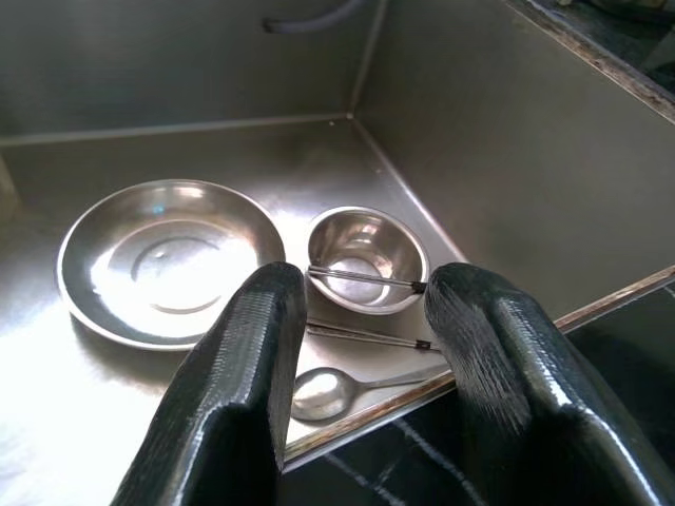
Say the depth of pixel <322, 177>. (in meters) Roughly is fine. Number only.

0.51

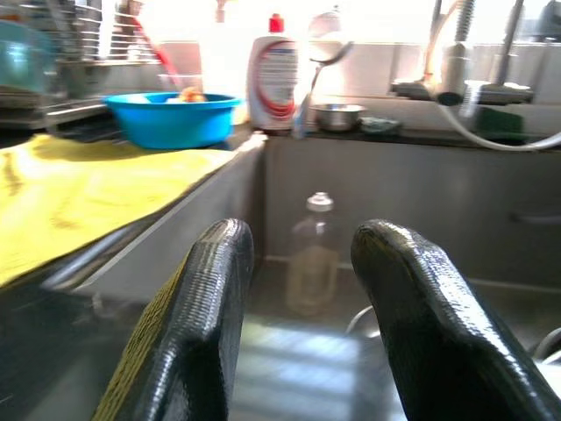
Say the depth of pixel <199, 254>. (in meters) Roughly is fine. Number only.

0.07

